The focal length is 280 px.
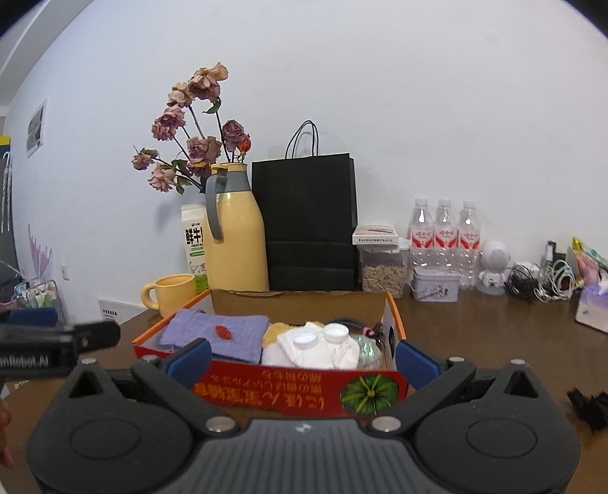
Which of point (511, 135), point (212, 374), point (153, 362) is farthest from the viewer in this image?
point (511, 135)

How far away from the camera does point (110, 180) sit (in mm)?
927

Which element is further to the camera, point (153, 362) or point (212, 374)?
point (212, 374)

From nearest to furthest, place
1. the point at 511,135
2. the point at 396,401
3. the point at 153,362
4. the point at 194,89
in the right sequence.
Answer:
the point at 153,362 → the point at 396,401 → the point at 194,89 → the point at 511,135

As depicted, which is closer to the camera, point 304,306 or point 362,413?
point 362,413

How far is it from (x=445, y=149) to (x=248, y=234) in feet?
1.740

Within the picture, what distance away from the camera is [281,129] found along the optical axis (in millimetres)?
704

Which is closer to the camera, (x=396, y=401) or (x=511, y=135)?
(x=396, y=401)

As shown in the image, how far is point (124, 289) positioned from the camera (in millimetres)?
1055

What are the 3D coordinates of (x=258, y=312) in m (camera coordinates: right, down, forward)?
(-0.084, 0.069, 0.506)

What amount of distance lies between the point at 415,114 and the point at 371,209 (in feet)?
0.944

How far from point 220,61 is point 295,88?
11.50 inches

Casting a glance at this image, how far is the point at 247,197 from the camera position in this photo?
1.869 feet

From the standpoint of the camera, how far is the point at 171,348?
0.332m

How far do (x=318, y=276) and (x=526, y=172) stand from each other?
0.638 m

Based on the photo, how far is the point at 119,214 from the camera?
0.956m

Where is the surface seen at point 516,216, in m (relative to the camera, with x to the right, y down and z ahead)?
(0.569, -0.155, 0.590)

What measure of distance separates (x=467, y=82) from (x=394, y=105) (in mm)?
229

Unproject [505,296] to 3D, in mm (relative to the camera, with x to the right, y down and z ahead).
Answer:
(500, 55, 574)

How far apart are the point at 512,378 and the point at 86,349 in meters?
0.206

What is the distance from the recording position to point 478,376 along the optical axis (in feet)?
0.255

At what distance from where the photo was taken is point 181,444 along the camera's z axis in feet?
0.149

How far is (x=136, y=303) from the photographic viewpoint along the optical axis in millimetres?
1052
